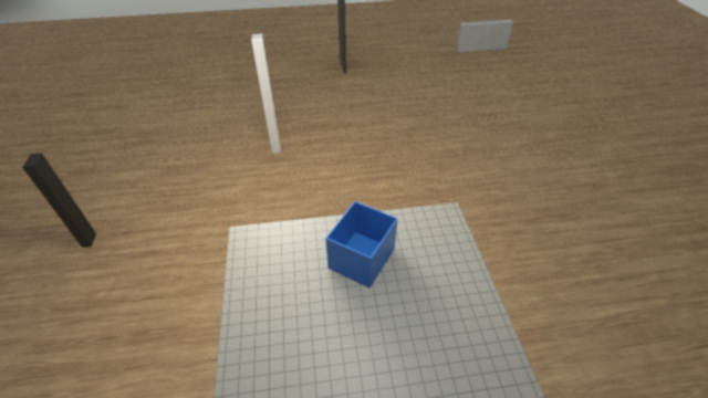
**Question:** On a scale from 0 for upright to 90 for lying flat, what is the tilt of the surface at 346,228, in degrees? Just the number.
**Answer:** 0

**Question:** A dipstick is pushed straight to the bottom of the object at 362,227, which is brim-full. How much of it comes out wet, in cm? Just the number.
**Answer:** 13.6

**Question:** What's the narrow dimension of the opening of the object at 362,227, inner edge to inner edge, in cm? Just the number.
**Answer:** 13.2

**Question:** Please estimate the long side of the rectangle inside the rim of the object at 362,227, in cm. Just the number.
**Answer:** 15.4

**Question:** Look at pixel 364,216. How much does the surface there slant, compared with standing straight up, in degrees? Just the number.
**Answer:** 0

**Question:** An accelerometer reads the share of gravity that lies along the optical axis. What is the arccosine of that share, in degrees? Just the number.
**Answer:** 45

